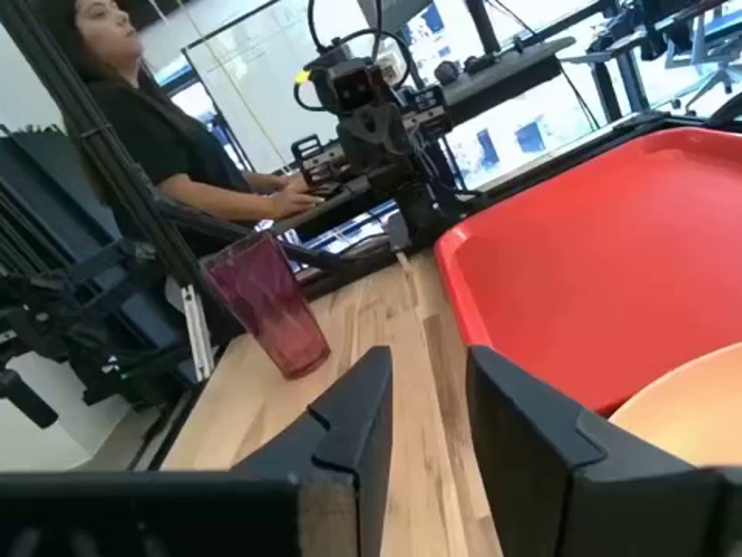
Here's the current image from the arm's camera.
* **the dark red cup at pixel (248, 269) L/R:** left
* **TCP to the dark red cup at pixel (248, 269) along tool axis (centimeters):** 39.5
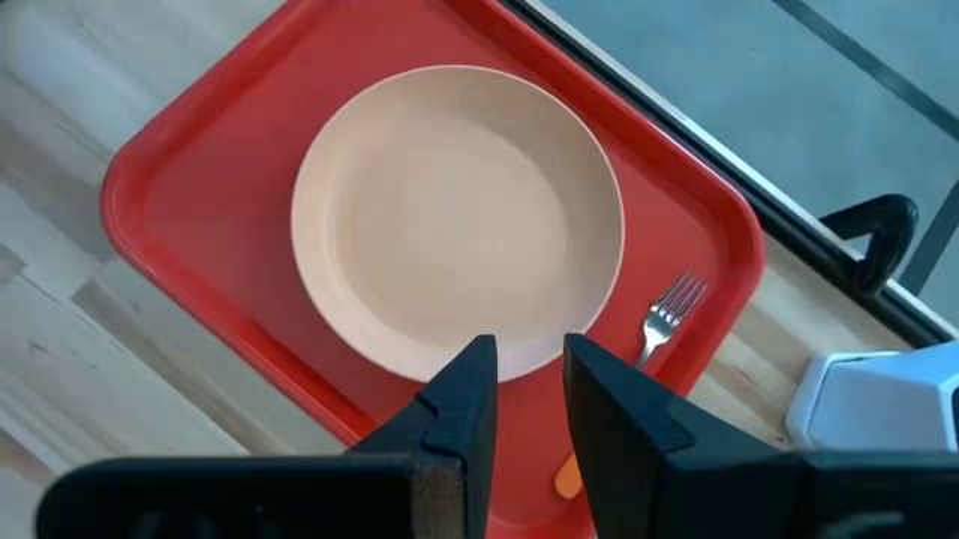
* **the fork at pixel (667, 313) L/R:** right
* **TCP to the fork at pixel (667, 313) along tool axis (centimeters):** 27.5
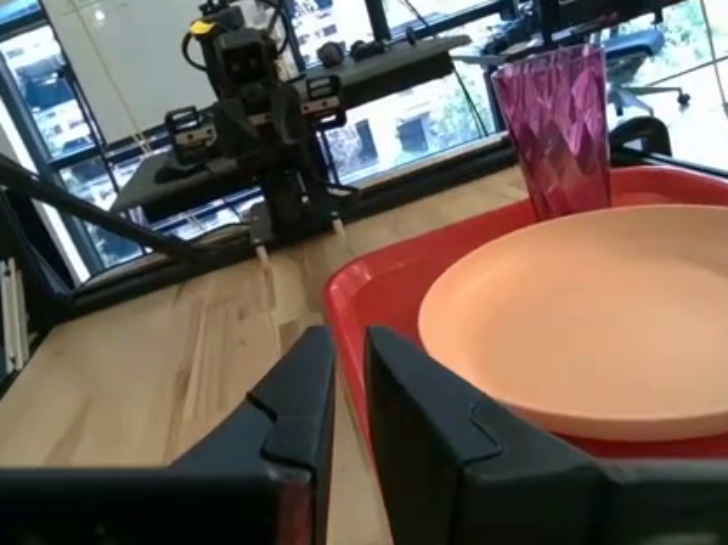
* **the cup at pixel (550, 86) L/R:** right
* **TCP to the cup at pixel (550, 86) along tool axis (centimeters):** 39.0
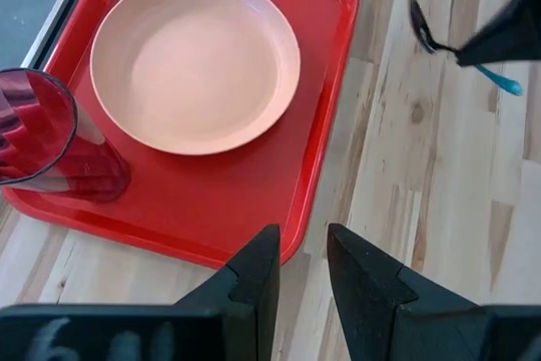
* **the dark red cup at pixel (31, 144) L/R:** left
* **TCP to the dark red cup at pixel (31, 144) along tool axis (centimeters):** 18.2
